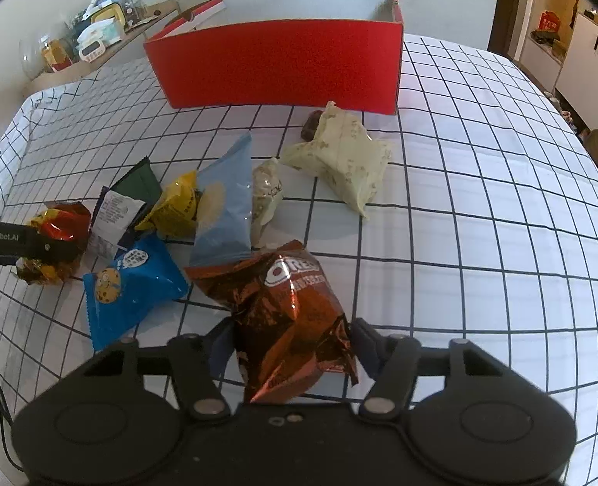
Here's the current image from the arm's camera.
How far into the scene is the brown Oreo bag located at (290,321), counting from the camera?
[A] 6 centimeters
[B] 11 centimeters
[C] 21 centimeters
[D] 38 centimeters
[B]
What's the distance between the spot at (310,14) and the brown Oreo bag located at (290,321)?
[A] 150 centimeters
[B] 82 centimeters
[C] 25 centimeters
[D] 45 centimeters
[D]
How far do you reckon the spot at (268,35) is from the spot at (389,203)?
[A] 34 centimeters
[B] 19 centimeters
[B]
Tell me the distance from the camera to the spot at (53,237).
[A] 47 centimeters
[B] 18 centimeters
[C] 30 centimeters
[B]
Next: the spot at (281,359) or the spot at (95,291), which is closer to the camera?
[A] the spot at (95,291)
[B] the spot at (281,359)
[B]
